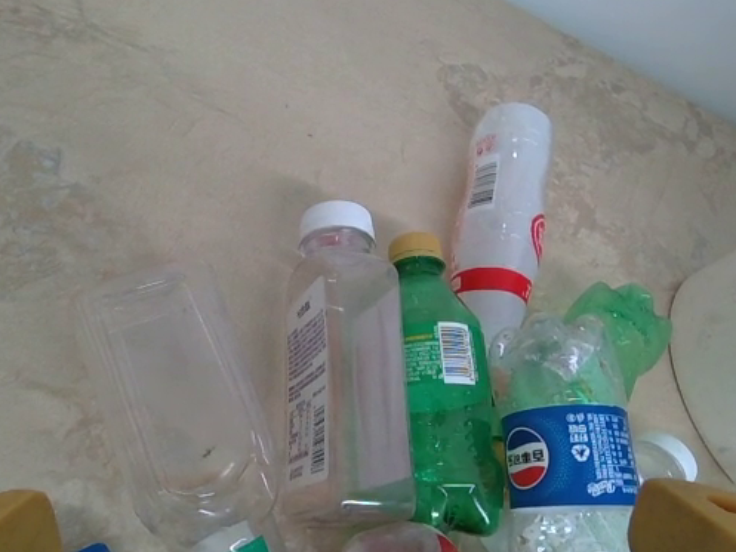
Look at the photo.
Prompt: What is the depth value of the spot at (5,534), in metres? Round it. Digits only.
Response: 0.08

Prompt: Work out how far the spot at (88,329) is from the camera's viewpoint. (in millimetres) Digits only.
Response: 211

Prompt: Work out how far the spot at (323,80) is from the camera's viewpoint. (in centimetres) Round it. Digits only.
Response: 41

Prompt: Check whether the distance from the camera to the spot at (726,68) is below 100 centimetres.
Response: yes

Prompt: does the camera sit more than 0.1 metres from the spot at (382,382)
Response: yes

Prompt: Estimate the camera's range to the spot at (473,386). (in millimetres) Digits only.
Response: 278

